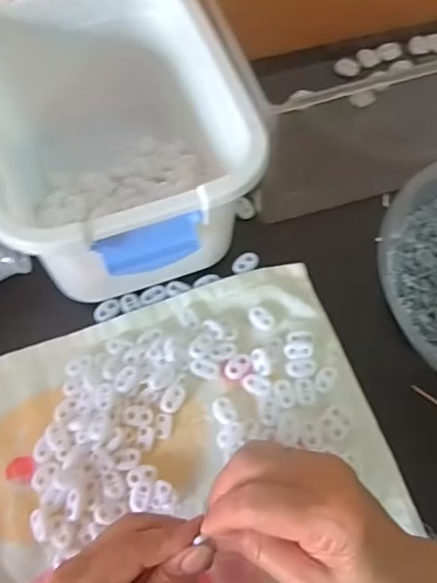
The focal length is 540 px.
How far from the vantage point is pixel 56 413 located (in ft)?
1.268

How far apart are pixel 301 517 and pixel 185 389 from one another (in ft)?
0.556

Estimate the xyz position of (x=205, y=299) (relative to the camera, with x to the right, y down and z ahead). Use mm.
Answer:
(-13, 11, 437)

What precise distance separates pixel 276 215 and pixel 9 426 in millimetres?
284

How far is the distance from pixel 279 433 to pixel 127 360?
126 millimetres

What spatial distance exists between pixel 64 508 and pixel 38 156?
1.047ft

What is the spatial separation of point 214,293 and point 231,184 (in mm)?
111

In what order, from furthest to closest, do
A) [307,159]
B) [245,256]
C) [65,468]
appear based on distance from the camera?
[307,159]
[245,256]
[65,468]

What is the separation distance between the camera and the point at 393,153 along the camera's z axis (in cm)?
57.5

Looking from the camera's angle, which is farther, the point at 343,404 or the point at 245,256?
the point at 245,256

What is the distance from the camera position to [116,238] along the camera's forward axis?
1.162ft

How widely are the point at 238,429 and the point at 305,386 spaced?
0.201ft

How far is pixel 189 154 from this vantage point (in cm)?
50.8

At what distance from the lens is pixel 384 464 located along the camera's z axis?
37.3 cm

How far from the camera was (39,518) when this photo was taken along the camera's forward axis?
1.136 ft

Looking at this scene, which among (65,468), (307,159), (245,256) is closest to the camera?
(65,468)

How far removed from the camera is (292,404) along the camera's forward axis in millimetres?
392

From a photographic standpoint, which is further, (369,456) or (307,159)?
(307,159)

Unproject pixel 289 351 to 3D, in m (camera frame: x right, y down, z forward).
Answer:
(0.052, 0.050, 0.410)

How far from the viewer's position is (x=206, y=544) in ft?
0.886

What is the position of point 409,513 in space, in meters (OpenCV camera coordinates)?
(0.129, 0.155, 0.359)

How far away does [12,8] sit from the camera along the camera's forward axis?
453 millimetres
